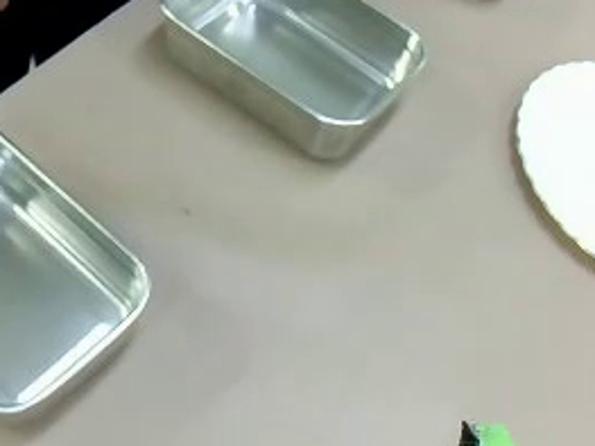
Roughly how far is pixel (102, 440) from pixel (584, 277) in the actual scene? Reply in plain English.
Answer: It comes to 37.0 centimetres.
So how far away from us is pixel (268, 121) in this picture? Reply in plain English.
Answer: It's roughly 59.7 centimetres from the lens.
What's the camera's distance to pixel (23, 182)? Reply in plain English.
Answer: I'd estimate 49.9 centimetres.
